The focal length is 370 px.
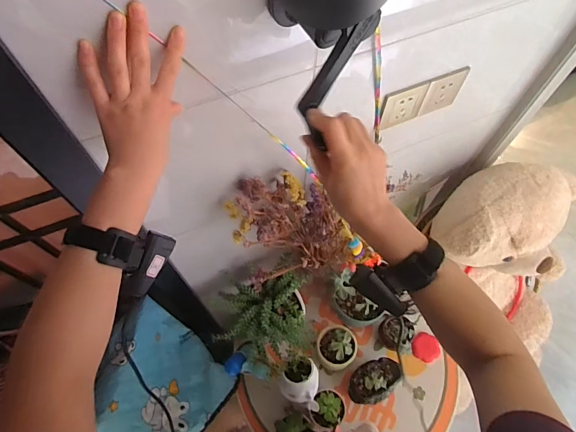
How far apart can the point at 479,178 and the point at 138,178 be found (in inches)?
33.59

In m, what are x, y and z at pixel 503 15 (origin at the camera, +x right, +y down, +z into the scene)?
(0.439, -0.408, 0.753)

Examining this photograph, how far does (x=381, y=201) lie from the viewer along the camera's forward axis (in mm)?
399

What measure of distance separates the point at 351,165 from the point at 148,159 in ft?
0.70

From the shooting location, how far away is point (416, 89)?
63.2cm

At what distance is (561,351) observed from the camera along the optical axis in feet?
4.31

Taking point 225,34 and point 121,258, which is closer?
point 121,258

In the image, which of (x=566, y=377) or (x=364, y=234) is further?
(x=566, y=377)

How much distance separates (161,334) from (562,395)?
1.39 metres

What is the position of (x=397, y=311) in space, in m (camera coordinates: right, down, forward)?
(0.125, 0.109, 0.423)

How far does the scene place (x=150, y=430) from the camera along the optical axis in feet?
2.61

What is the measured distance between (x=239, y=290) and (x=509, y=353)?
25.80 inches

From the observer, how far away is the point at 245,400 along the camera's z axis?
3.100 feet

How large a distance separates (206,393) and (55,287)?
67.9 cm

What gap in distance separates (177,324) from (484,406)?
77.6 centimetres

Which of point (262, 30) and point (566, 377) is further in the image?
point (566, 377)

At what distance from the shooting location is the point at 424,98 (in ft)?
2.16

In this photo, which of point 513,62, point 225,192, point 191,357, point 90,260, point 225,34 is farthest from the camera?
point 191,357

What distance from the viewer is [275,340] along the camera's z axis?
83.7cm

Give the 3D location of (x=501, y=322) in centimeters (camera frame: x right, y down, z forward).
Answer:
(21.7, 10.8, 37.5)

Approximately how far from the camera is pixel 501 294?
1106mm

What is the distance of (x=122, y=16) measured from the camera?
33.9cm

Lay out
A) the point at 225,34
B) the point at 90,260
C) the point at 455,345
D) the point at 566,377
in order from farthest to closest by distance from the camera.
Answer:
the point at 566,377 → the point at 225,34 → the point at 455,345 → the point at 90,260
